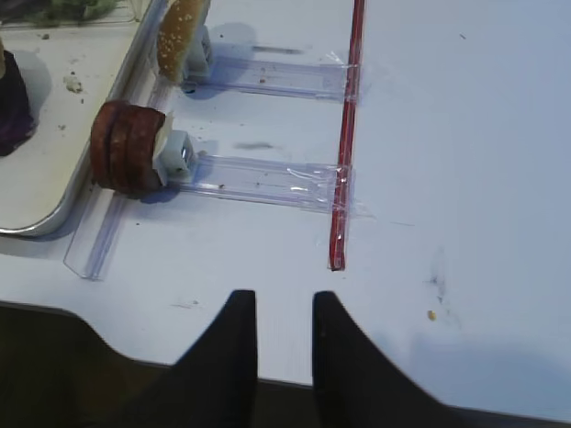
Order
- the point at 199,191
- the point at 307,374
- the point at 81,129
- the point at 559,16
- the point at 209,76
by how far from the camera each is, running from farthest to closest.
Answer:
the point at 559,16, the point at 209,76, the point at 81,129, the point at 199,191, the point at 307,374

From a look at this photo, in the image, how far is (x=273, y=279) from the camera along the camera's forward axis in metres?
0.312

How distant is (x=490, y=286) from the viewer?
309 mm

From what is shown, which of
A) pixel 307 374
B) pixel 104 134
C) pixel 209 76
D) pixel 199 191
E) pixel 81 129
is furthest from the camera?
pixel 209 76

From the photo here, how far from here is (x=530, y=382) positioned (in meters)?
0.280

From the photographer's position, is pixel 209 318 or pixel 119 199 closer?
pixel 209 318

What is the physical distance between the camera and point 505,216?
334 millimetres

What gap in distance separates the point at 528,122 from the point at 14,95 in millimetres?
420

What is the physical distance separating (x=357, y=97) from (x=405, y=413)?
351mm

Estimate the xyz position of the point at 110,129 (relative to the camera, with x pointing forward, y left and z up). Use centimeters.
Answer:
(29.9, 11.7, 5.6)

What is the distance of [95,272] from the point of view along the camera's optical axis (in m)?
0.316

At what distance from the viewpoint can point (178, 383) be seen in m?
0.076

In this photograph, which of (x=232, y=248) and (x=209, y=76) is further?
(x=209, y=76)

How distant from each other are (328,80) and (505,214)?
0.185 m

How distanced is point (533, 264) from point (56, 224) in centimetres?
33.8

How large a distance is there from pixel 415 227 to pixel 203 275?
0.157 meters

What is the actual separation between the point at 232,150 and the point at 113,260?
4.88 inches

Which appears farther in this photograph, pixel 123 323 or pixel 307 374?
pixel 123 323

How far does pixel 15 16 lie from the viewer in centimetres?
42.7

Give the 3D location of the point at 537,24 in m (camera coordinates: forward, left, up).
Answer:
(0.430, -0.243, 0.183)

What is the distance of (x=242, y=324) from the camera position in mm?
96

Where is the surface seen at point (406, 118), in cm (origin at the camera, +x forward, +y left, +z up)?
(37.8, -10.2, 8.0)

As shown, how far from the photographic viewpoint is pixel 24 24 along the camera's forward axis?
0.428 meters
